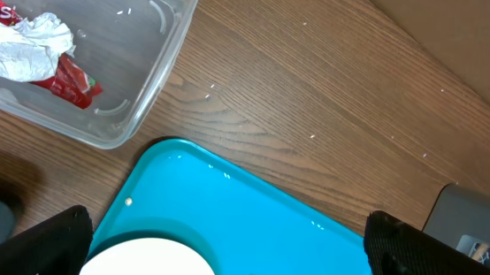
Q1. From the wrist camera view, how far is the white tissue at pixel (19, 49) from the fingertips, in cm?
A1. around 27.7 centimetres

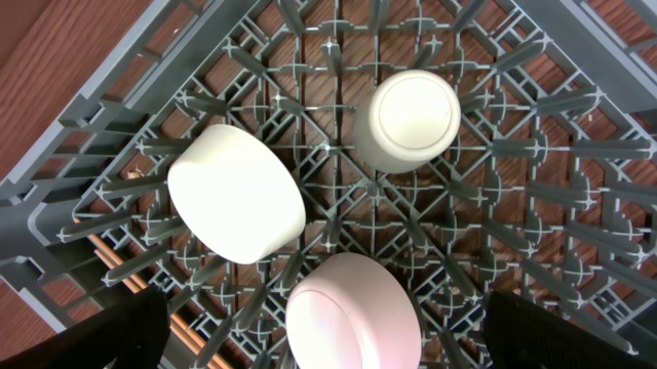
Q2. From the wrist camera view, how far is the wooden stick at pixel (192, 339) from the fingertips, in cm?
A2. around 32.1 centimetres

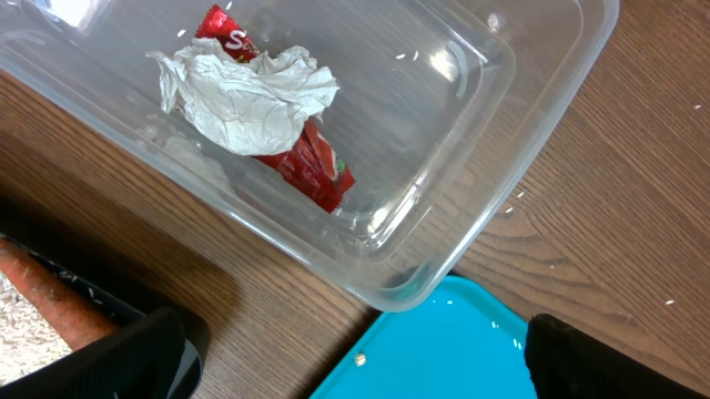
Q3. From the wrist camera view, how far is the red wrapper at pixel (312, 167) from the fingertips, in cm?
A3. around 14.5 centimetres

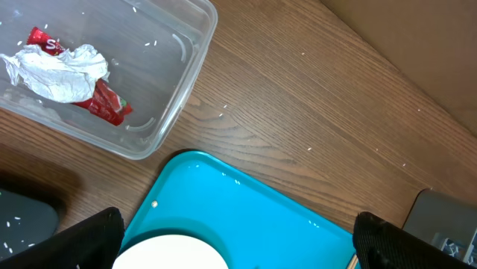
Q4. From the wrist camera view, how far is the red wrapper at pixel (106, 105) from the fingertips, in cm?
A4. around 26.8 centimetres

